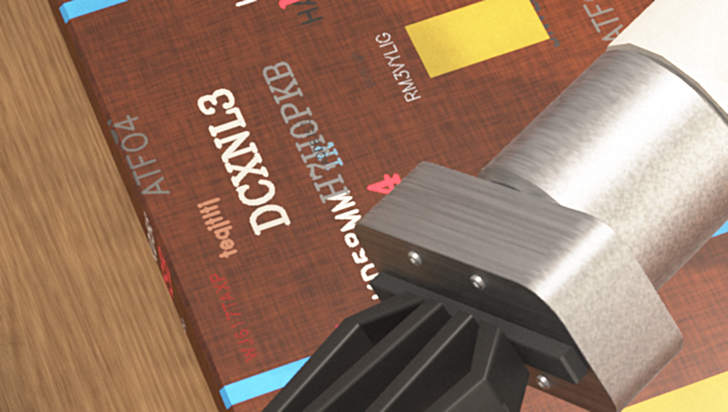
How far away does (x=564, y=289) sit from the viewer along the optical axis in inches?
31.56

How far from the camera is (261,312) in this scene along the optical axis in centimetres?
102.8

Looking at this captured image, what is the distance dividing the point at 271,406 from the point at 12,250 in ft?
3.713

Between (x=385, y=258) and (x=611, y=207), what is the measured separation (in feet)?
0.270

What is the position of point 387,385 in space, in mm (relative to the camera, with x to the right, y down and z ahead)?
(7, 55, 848)

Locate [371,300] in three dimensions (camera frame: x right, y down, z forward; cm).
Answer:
(0.3, 3.5, 102.9)

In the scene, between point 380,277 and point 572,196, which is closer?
point 572,196

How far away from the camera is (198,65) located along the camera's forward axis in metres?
1.093

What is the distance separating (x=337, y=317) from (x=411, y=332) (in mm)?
180

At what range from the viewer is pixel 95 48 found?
3.605ft

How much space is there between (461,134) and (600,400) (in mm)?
262

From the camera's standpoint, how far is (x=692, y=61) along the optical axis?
0.854 metres

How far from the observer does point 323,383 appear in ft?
2.824

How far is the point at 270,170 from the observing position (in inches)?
41.86

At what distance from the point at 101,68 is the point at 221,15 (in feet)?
0.172

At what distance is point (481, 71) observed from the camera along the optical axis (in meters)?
1.087

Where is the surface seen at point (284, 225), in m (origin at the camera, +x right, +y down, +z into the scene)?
(-0.030, 0.007, 1.049)

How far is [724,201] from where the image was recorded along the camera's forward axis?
857 mm

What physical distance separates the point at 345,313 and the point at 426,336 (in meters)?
0.178
